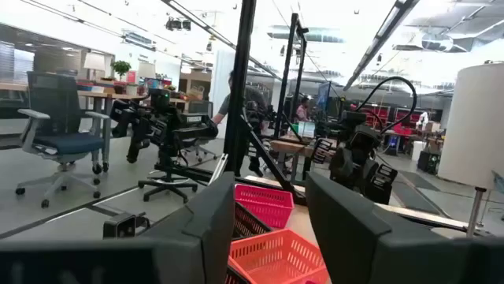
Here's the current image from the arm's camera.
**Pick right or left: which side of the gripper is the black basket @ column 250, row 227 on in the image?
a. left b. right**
a. left

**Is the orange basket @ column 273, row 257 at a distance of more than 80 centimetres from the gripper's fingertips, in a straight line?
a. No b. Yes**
a. No

